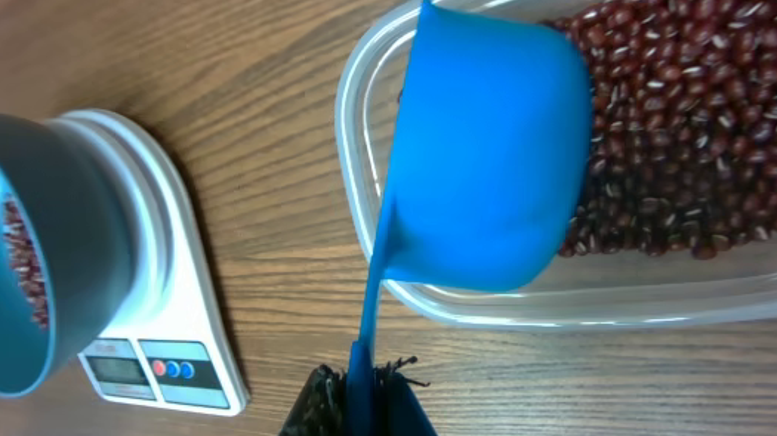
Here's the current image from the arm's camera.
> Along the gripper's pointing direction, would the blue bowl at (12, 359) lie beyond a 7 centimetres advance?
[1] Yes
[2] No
1
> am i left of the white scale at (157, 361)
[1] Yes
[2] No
2
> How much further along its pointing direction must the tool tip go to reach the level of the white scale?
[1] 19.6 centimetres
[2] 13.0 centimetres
1
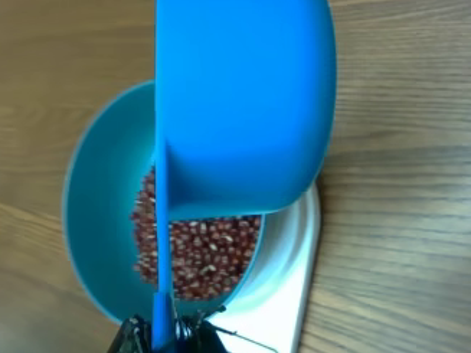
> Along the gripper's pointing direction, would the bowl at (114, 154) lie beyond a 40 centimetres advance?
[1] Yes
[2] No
2
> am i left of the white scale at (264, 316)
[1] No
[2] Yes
2
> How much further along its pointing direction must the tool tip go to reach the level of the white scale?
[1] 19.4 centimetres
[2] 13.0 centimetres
1
